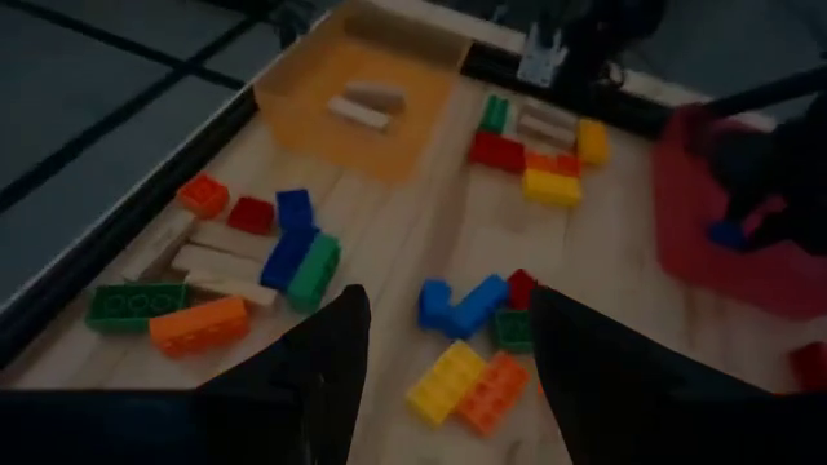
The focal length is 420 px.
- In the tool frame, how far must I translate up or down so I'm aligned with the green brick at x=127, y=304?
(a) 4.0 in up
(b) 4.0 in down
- b
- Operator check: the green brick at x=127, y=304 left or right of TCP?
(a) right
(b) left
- b
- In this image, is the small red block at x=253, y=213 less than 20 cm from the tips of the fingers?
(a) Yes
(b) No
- b
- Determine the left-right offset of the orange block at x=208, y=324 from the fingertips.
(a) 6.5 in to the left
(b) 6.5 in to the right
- a
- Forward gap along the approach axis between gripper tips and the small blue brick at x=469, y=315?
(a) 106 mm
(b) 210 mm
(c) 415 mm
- b
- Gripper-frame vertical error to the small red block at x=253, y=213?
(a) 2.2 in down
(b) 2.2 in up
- a
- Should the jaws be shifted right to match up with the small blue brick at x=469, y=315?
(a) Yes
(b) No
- a
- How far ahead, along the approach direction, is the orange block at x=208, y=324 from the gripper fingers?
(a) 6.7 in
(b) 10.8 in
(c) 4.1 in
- a
